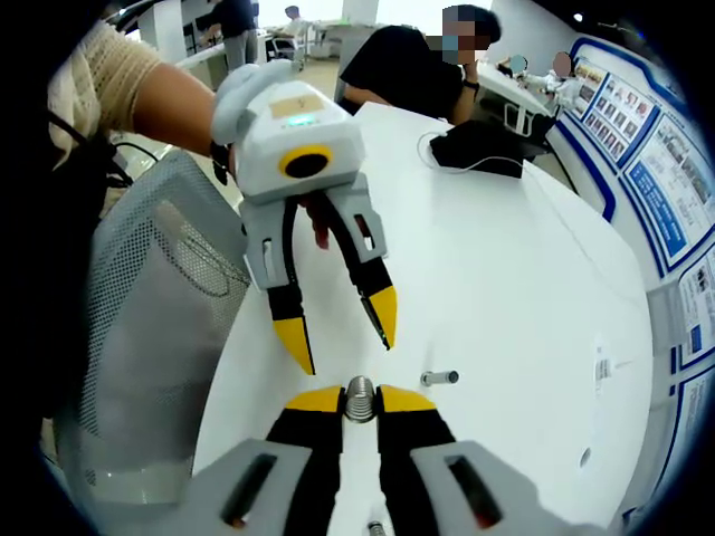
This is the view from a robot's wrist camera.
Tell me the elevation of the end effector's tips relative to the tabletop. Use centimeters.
10.5
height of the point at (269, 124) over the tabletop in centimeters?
19.2
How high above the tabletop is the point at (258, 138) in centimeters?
18.9
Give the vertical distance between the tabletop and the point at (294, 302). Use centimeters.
9.4
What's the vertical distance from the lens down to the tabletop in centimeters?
24.3
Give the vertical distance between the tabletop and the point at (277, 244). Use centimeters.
11.3
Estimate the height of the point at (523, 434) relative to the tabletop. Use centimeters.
0.0
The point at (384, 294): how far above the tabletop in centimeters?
8.9
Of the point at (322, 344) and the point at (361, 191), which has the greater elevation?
point at (361, 191)
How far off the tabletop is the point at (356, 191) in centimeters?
12.4
